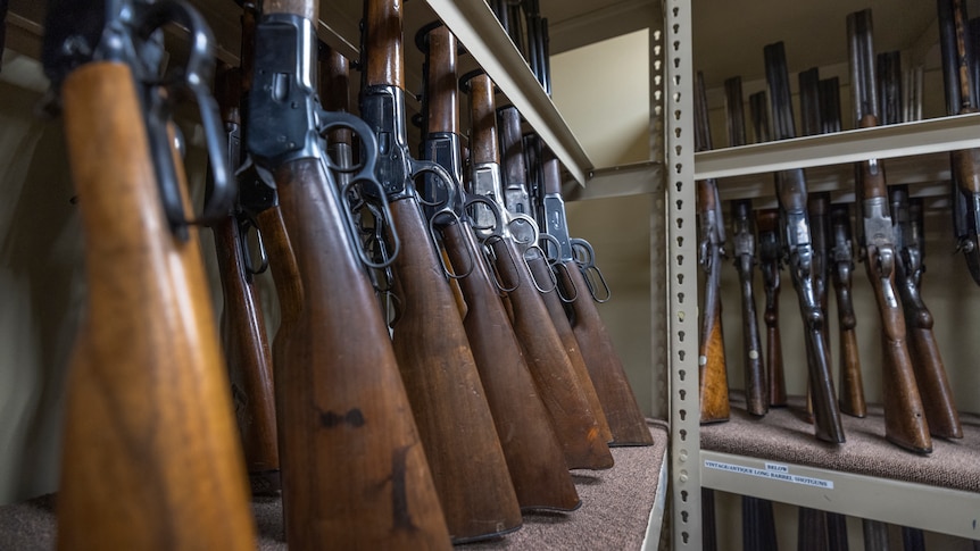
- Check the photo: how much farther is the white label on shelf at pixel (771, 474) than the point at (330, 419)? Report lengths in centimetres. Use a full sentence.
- The front-to-back separation from the point at (330, 419) back to the white label on shelf at pixel (771, 474) is 43.4 cm.
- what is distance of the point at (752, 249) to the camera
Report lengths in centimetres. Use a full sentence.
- The camera sees the point at (752, 249) at a depth of 108.6 cm.
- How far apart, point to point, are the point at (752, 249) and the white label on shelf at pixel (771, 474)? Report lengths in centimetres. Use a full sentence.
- As the crow flies, the point at (752, 249) to the white label on shelf at pixel (771, 474) is 45.9 cm.
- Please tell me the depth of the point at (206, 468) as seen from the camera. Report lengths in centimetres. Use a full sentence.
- The camera sees the point at (206, 468) at a depth of 27.5 cm.
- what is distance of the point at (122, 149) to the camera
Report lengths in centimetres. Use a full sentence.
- From the lens, the point at (122, 149) is about 28.6 cm away.
